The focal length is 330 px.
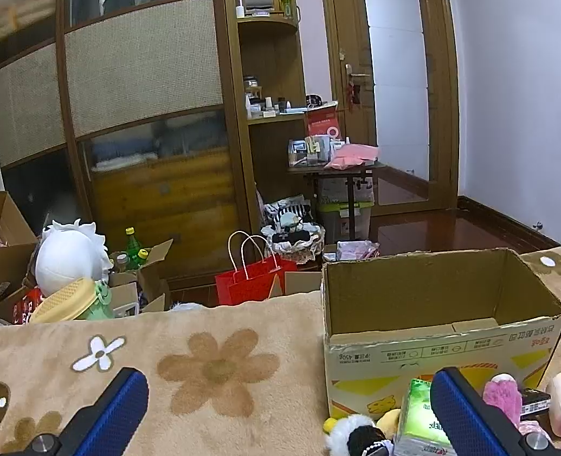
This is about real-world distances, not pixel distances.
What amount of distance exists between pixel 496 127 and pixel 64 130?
2.31 m

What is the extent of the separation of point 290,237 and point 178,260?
0.54 metres

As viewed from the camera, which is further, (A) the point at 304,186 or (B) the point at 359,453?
(A) the point at 304,186

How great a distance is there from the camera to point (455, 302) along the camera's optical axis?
38.0 centimetres

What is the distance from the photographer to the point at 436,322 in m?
0.39

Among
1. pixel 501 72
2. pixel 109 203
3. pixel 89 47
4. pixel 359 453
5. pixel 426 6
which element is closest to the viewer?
pixel 359 453

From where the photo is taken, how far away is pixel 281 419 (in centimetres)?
29.9

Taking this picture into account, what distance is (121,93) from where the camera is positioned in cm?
115.2

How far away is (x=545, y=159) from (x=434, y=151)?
2.667 feet

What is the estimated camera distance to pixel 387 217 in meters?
2.15

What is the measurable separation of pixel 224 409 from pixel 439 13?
8.163 feet

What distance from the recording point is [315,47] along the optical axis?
5.752 ft

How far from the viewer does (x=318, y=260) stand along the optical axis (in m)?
1.37

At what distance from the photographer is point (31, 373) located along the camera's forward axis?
0.37m

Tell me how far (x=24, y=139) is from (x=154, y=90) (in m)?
0.65

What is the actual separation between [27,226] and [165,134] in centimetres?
70.0

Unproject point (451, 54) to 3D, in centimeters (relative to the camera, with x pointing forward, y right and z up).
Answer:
(185.1, 113.5, 123.2)

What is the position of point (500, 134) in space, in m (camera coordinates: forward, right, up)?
(1.695, 1.340, 0.628)

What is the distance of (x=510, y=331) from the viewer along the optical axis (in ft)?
0.74

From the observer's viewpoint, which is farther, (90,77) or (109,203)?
(109,203)

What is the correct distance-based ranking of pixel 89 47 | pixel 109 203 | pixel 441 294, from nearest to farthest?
pixel 441 294 → pixel 89 47 → pixel 109 203

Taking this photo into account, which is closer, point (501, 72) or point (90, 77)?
point (90, 77)

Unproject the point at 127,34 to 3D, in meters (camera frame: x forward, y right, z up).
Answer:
(1.075, -0.607, 0.794)
